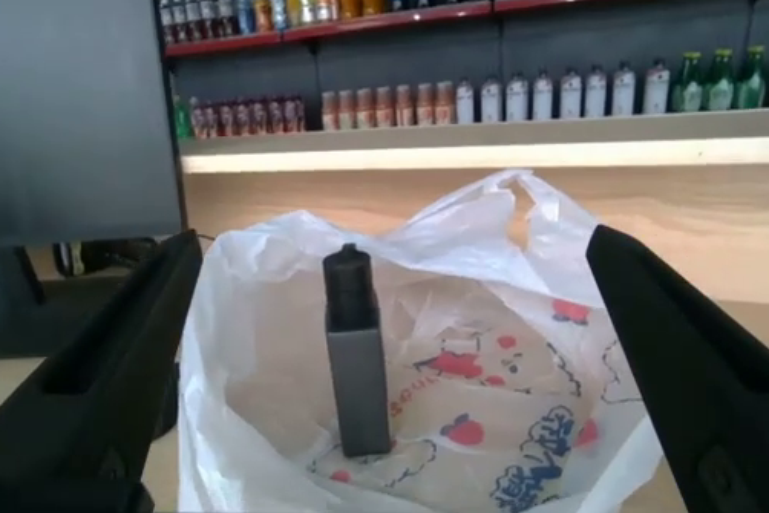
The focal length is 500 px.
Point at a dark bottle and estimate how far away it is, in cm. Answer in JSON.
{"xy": [359, 357], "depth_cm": 31.0}
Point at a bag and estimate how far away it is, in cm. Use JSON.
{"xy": [256, 389], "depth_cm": 38.6}
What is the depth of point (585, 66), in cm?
159.2
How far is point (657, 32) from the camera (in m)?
1.496
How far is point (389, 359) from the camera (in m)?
0.434
